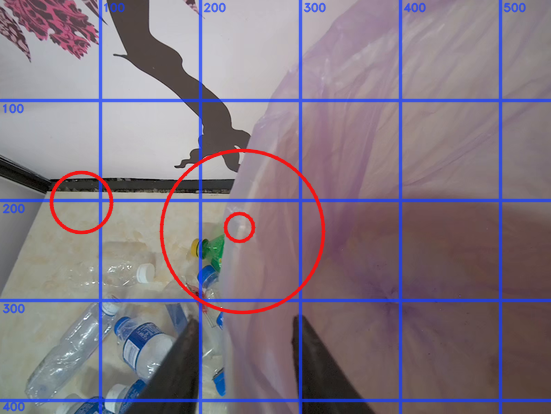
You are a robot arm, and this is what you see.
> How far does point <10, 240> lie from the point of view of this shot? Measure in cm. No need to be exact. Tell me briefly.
I'd say 52 centimetres.
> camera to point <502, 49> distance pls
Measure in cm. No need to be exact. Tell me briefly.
I'd say 13 centimetres.
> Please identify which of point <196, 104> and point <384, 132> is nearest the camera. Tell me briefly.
Point <384, 132> is closer to the camera.
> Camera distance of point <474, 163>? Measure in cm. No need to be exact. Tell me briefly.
I'd say 21 centimetres.
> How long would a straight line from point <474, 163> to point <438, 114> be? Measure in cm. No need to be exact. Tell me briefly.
About 7 centimetres, straight-line.
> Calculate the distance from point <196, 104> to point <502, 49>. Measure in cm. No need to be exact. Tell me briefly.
Roughly 30 centimetres in a straight line.
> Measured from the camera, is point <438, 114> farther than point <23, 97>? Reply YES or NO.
NO
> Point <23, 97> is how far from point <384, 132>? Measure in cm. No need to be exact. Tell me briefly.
50 centimetres or so.
